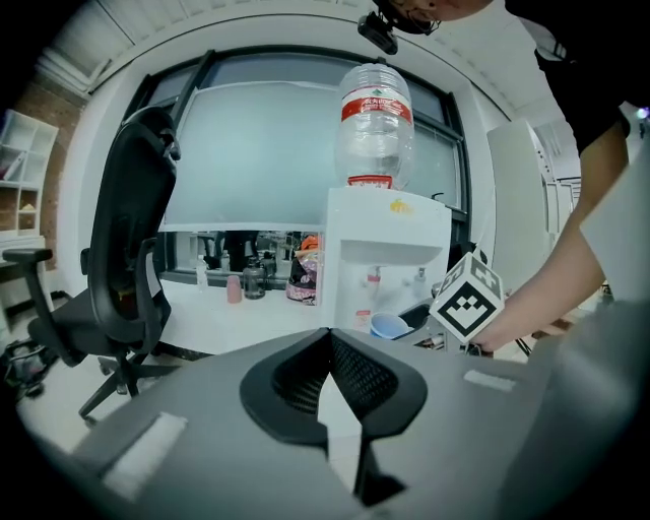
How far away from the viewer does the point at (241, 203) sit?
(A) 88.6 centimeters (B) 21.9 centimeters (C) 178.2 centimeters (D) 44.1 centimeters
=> (A)
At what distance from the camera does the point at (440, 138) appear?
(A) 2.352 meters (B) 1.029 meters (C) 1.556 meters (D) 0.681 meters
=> (B)
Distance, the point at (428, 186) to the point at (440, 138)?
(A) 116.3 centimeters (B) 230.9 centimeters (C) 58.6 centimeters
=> (C)
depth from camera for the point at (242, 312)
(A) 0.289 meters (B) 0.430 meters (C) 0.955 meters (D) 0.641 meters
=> (D)
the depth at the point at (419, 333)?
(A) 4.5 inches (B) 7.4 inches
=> (B)
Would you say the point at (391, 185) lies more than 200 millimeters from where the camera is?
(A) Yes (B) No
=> (A)
